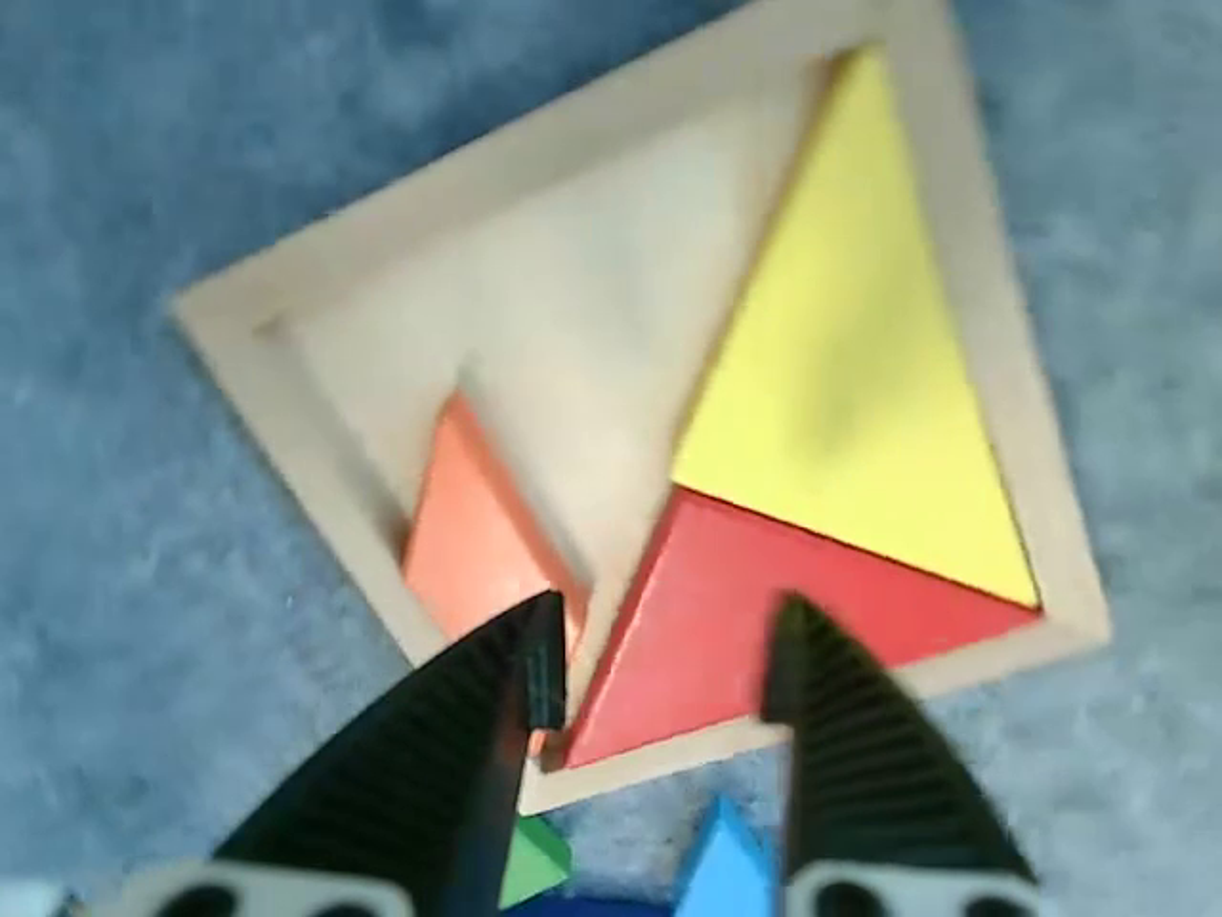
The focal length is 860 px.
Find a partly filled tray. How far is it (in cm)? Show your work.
Pixel: (251, 316)
Edge pixels: (303, 507), (1021, 297)
Apparent size = √((1021 - 303)² + (507 - 297)²) = 748 px
Real size ≈ 12.1 cm
Depth = focal length × real size / apparent size = 860 × 12.1 / 748 = 13.9 cm
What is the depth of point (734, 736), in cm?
16.7
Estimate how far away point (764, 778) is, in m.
0.183
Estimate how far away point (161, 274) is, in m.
0.142
